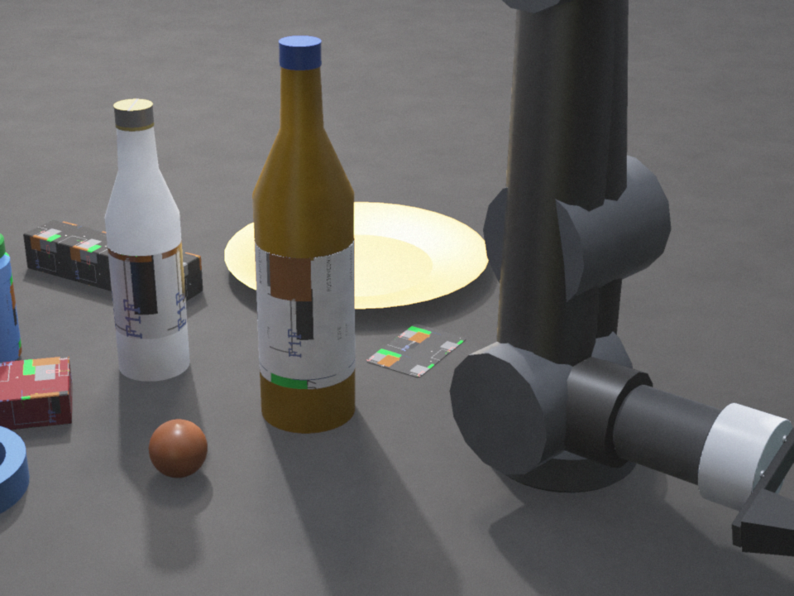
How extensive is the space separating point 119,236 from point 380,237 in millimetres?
387

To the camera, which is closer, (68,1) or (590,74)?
(590,74)

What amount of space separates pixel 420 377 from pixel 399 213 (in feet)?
1.097

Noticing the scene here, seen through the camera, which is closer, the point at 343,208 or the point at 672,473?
the point at 672,473

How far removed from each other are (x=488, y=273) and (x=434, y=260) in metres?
0.057

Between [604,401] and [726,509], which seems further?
[726,509]

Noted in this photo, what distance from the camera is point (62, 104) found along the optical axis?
69.36 inches

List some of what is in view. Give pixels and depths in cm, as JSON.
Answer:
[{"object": "ball", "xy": [178, 449], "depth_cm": 90.8}]

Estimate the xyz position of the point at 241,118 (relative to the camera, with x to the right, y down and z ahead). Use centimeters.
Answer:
(-21.1, -24.3, 171.3)

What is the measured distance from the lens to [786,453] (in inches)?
31.60

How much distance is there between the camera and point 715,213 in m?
1.419

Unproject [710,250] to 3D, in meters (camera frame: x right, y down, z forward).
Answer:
(0.329, -0.050, 1.324)

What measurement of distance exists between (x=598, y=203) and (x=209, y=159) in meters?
0.816

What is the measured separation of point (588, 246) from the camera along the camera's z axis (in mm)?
831

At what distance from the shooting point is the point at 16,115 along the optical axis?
1.715m

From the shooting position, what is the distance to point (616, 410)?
2.766 feet

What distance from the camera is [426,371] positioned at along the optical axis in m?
1.081

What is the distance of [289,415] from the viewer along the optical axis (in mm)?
985
